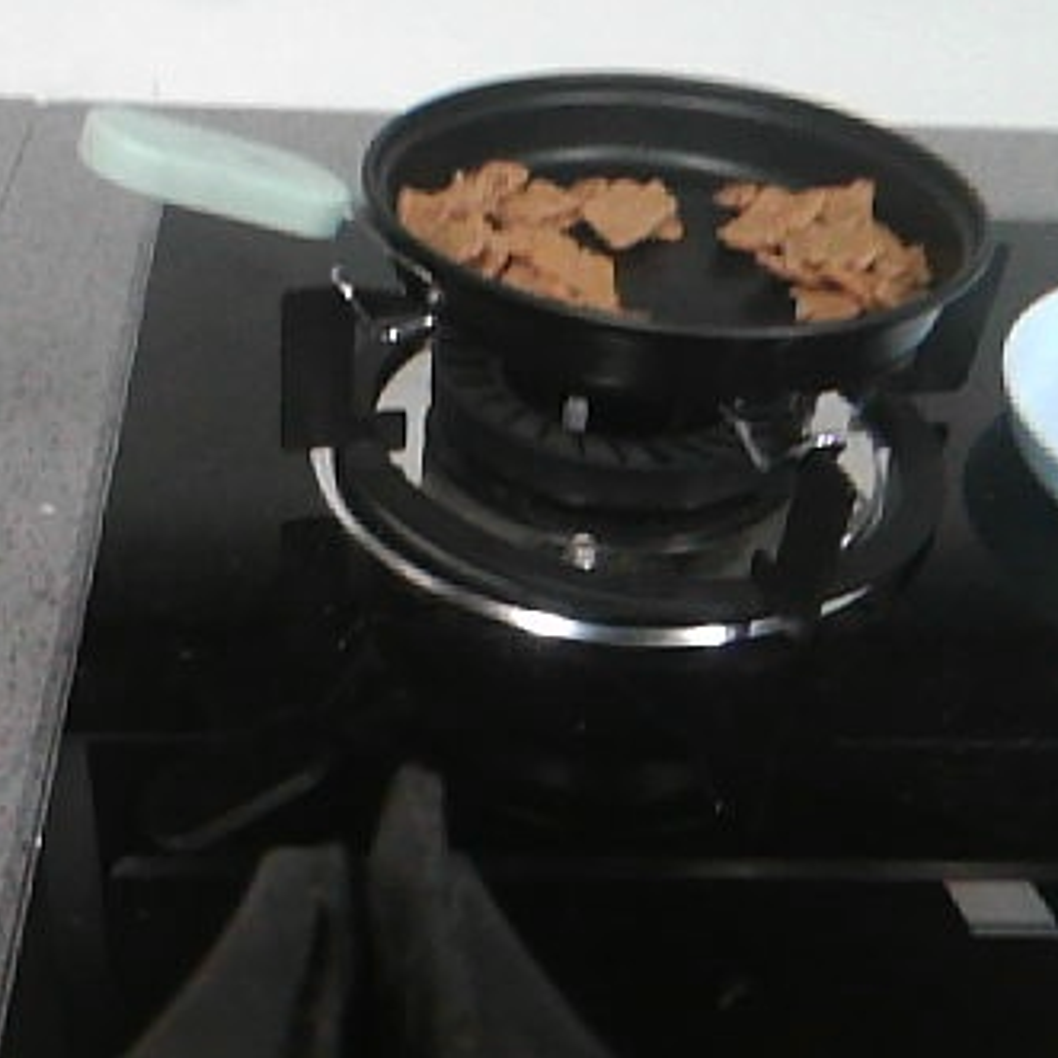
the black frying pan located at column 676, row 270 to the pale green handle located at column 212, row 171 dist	14 cm
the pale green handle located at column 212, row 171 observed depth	35 cm
